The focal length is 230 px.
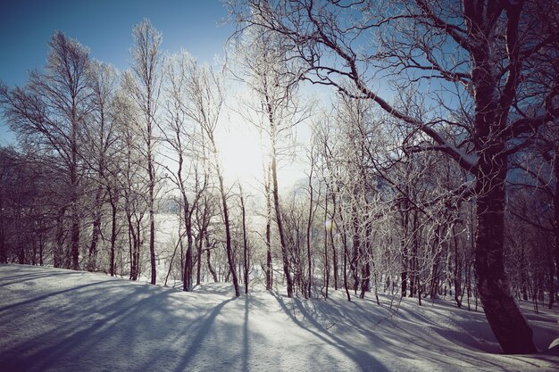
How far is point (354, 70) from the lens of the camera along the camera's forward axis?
3699 millimetres

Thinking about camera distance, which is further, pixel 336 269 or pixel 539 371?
pixel 336 269

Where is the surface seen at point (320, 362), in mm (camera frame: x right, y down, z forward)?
(353, 1535, 2029)

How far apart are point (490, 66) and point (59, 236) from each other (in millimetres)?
15551

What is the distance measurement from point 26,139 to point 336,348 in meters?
15.2

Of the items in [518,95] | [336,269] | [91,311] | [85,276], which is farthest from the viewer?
[336,269]

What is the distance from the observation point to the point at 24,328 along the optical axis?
2217 millimetres

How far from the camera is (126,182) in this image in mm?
10289

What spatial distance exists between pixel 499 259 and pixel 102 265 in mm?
17173

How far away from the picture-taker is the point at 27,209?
12031mm

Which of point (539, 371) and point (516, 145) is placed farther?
point (516, 145)

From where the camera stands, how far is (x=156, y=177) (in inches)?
386

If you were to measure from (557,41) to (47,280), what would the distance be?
300 inches

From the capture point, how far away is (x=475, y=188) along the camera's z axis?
12.3 feet

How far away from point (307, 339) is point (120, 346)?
188 cm

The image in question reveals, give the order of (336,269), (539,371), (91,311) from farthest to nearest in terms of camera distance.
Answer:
(336,269) > (91,311) > (539,371)

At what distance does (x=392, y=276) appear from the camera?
129 inches

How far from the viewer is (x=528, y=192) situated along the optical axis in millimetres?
16359

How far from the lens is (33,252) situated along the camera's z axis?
15.2 metres

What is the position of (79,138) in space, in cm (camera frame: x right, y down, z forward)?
(-955, -226, 1118)

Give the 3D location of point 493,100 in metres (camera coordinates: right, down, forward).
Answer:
(3.18, -1.27, 3.47)

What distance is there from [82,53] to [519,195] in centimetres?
2912

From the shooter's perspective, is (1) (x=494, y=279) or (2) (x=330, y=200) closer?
(1) (x=494, y=279)
